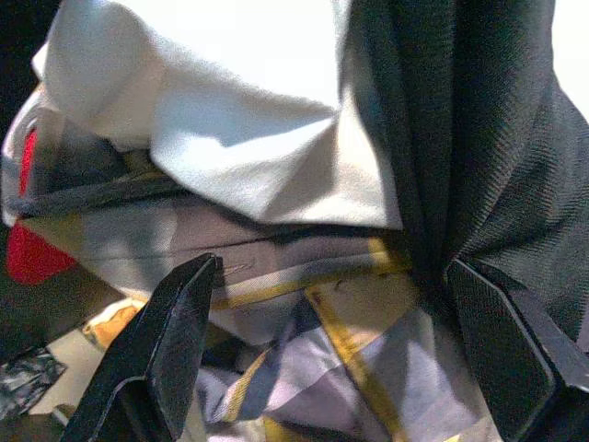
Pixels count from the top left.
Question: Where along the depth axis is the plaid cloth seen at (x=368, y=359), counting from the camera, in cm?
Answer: 11.8

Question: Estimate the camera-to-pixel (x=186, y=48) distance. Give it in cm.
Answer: 6.8

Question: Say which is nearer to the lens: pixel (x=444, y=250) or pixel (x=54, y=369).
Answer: pixel (x=444, y=250)

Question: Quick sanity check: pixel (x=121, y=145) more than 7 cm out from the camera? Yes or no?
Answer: yes

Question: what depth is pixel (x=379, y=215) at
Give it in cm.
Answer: 10.8

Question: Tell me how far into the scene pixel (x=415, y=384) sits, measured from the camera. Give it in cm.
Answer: 11.8

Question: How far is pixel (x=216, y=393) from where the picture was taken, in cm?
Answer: 12.6

